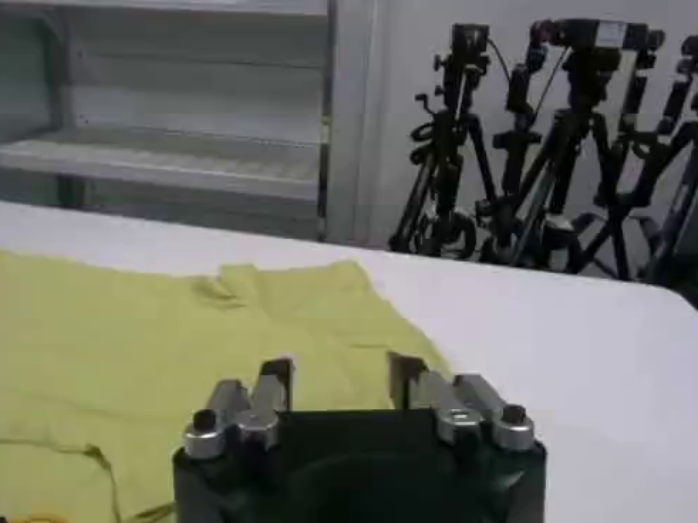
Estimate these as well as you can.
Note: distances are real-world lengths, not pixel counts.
* **Euclidean distance the spot at <282, 131> to the spot at <401, 154>:** 37.6 cm
* **the spot at <282, 131> z-depth:** 135.7 cm
* **the spot at <3, 270> camera distance:** 44.9 cm
